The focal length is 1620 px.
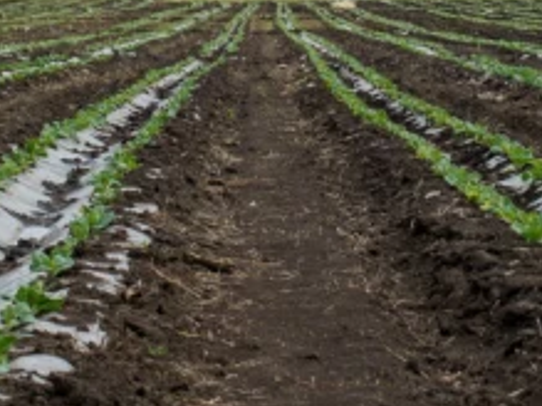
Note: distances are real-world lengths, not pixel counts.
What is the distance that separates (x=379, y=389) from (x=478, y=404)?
0.63 m

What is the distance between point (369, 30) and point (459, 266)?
120 feet

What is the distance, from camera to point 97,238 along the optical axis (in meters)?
12.2

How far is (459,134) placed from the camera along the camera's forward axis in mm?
19323

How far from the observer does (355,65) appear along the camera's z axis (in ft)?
106

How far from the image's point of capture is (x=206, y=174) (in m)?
17.8

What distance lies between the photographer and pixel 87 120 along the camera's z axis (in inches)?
826

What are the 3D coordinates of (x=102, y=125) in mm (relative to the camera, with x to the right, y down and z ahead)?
(-2223, -1031, 21471)

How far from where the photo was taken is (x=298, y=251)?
13.5 m

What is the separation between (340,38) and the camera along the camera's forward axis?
44.9 meters

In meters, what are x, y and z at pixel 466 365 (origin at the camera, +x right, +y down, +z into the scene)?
(1.15, 0.95, 9.62)

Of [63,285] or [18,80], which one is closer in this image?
[63,285]

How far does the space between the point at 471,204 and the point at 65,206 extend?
3.78m

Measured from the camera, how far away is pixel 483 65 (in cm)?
3003

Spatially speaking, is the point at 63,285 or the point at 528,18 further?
the point at 528,18

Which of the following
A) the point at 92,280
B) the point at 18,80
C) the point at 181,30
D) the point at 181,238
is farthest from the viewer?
the point at 181,30

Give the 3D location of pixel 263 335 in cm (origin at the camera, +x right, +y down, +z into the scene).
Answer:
(-5, 85, 1057)

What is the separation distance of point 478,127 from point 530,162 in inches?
158

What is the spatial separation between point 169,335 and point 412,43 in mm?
30418

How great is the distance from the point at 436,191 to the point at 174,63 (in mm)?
20827

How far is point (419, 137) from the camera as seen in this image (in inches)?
780

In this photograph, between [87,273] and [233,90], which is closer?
[87,273]

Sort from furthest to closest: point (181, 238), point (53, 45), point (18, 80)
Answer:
1. point (53, 45)
2. point (18, 80)
3. point (181, 238)
